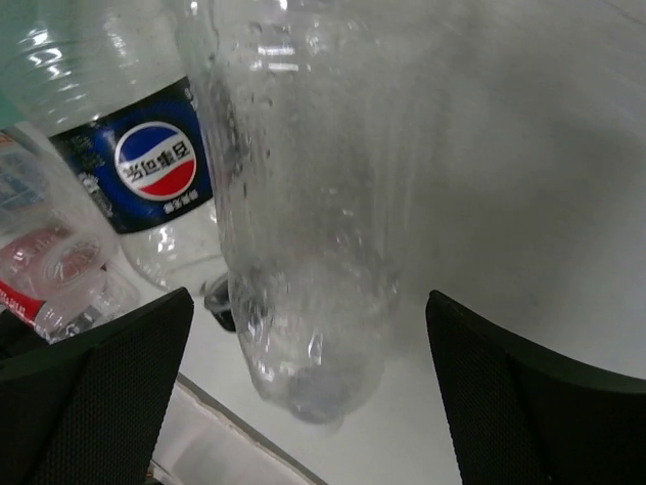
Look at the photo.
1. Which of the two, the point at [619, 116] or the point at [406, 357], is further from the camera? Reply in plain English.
The point at [406, 357], I'd say.
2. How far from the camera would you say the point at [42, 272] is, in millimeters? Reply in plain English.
Depth: 251 mm.
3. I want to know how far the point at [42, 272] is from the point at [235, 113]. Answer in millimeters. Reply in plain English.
approx 182 mm
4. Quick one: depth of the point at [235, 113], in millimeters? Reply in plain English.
It's roughly 162 mm from the lens.
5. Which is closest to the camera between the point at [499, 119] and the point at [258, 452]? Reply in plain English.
The point at [499, 119].
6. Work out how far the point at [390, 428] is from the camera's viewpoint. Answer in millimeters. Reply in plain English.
Somewhere near 251 mm.
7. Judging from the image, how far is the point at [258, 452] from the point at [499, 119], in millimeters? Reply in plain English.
I get 394 mm.
